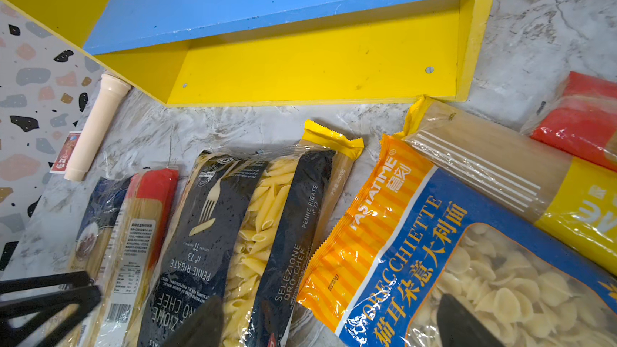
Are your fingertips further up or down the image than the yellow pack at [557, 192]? The fingertips are further down in the image.
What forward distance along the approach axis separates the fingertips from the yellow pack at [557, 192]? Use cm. Approx. 10.4 centimetres.
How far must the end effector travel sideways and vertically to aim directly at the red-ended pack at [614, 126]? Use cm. Needs 23.3 centimetres right and 2.4 centimetres up to point at the red-ended pack at [614, 126].
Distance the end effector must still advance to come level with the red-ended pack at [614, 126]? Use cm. Still 12.9 centimetres.
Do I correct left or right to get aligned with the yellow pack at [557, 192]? The yellow pack at [557, 192]? right.
